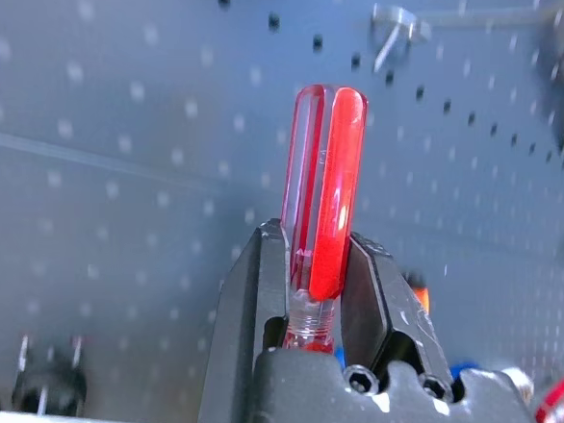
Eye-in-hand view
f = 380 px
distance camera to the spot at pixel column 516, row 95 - 24.4 cm
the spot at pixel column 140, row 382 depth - 24.8 cm
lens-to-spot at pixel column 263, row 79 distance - 18.5 cm
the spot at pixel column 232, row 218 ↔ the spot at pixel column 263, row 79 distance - 7.6 cm
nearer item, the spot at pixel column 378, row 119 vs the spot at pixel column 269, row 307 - the spot at pixel column 269, row 307
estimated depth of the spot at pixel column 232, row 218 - 21.5 cm
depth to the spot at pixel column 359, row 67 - 20.0 cm
